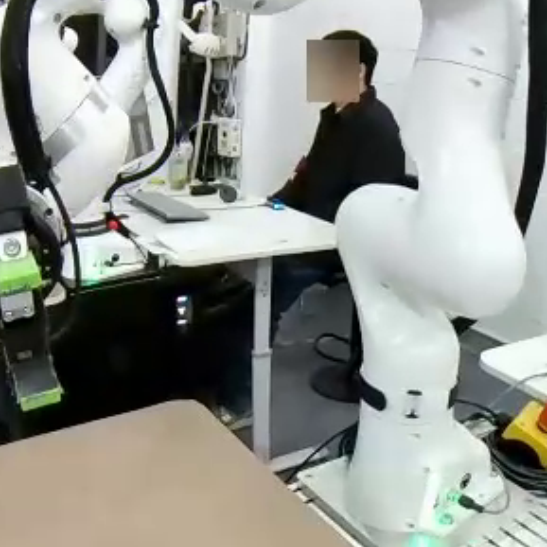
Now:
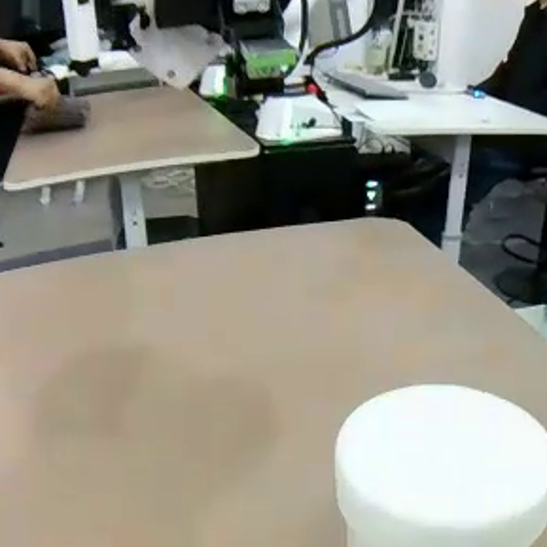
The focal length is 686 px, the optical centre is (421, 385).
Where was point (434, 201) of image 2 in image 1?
[241, 318]
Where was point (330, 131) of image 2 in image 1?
[133, 266]
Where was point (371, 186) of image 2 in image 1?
[181, 301]
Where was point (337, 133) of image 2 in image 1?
[140, 267]
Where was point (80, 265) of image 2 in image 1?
out of view
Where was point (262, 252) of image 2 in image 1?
[69, 458]
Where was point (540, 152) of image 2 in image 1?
hidden
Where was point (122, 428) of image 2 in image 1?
out of view
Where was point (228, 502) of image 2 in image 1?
out of view
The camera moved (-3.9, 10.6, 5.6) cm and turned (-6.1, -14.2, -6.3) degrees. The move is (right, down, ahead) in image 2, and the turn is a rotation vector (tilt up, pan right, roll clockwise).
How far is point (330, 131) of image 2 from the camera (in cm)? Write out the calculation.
Match in image 1: (133, 266)
Lens distortion: too large to triangulate
Depth: about 162.8 cm
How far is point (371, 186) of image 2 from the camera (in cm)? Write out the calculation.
Match in image 1: (181, 301)
Lens distortion: too large to triangulate
Depth: about 237.8 cm
